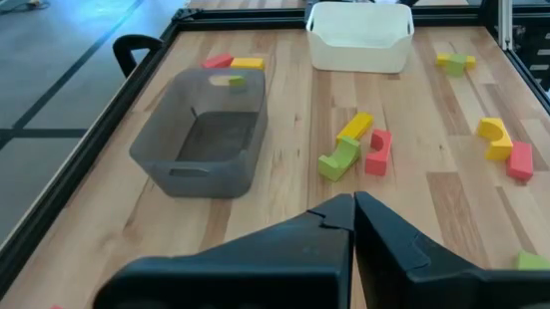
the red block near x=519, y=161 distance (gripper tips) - 42.2 centimetres.
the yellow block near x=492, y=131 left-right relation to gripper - Right.
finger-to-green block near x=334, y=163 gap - 32.5 centimetres.
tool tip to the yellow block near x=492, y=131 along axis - 36.7 centimetres.
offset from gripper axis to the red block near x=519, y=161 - Right 26.1 centimetres, down 11.0 centimetres.
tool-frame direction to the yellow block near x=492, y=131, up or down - Down.
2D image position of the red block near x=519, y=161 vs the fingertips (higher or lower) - Higher.
